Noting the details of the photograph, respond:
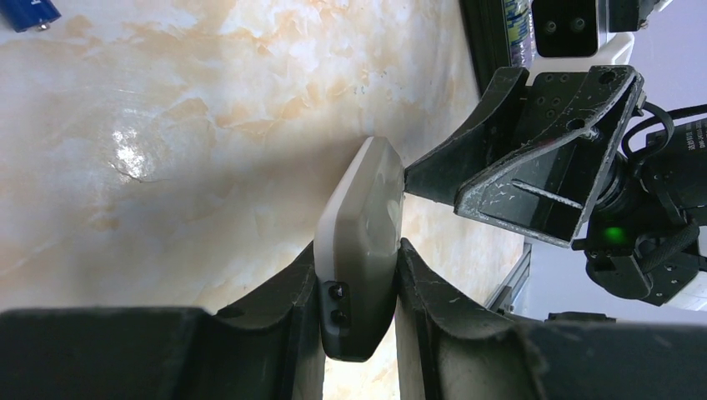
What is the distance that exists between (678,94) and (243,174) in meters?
0.746

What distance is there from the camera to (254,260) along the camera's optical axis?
6.10 inches

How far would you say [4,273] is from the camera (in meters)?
0.089

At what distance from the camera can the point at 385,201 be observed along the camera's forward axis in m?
0.129

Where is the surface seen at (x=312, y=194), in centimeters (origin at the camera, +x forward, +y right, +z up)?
(18.0, -2.4, 0.3)

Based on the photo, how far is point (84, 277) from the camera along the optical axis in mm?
103

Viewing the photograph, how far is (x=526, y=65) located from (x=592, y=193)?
21.2 centimetres

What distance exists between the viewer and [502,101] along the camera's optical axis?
230mm

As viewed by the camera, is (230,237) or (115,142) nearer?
(115,142)

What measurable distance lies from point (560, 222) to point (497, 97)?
90mm

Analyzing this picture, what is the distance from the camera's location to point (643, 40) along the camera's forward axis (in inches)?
23.85

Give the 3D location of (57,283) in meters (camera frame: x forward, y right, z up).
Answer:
(0.098, -0.083, -0.023)

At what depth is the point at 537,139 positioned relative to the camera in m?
0.185

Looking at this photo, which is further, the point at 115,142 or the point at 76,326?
the point at 115,142

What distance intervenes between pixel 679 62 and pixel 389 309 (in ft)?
2.454

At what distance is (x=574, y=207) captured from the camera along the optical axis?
196mm

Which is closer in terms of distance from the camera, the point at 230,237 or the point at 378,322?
the point at 378,322
